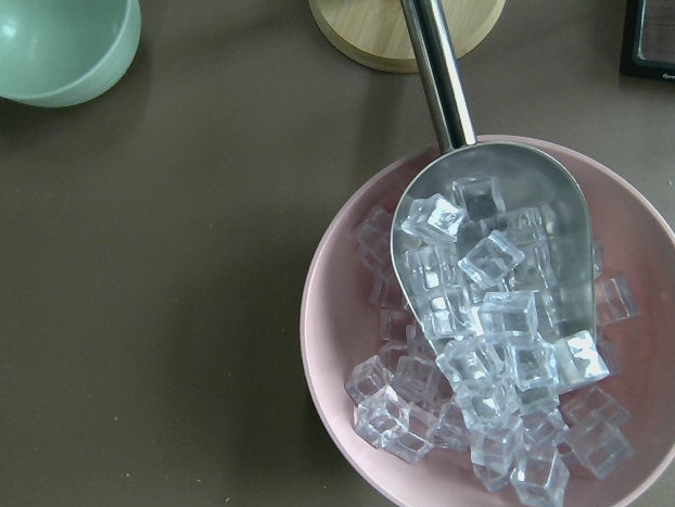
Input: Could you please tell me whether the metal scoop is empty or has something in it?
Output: The metal scoop has clear cubes in it.
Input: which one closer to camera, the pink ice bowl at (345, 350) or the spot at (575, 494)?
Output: the spot at (575, 494)
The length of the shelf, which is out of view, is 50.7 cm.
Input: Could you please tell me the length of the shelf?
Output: The shelf is 50.7 cm long.
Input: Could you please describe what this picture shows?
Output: A metal scoop rests in a pink bowl of clear, ice-like cubes on a dark brown surface, with part of a green bowl, a round wooden object and the corner of a black-edged object near the top.
